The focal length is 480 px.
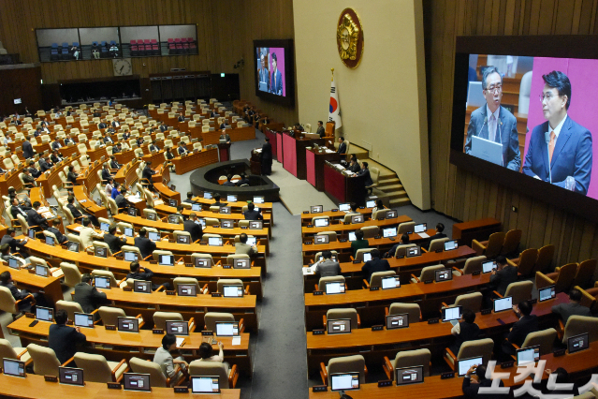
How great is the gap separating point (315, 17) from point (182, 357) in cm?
1411

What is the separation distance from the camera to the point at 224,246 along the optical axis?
891 centimetres

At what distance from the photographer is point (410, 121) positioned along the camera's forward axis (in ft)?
39.9

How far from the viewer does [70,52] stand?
86.2ft

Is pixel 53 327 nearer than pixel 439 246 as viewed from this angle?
Yes

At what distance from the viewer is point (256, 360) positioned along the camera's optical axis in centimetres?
649

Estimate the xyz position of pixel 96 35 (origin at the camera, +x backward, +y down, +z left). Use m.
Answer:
(-27.99, -9.63, 11.86)

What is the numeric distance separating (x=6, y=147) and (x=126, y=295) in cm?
1320

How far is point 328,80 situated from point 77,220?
9747mm

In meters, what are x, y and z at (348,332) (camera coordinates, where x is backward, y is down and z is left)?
(-5.85, 1.62, -0.60)

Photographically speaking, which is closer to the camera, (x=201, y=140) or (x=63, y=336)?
(x=63, y=336)

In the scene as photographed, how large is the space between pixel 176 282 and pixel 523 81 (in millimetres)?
6806

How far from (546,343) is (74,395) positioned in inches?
202

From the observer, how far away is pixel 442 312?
6105 mm

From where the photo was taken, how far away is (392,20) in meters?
12.3

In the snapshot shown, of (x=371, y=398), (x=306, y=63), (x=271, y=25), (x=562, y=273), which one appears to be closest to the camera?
(x=371, y=398)

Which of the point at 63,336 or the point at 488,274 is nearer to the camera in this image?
the point at 63,336

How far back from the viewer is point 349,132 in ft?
52.4

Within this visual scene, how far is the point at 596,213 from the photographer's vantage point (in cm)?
738

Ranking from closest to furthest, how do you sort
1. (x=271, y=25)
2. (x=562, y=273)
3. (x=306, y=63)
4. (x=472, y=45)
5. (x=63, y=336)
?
(x=63, y=336), (x=562, y=273), (x=472, y=45), (x=306, y=63), (x=271, y=25)

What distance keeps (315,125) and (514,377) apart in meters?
14.4

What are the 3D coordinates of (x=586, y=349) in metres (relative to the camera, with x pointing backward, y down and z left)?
(-5.39, 1.67, -3.20)

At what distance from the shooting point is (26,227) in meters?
9.89
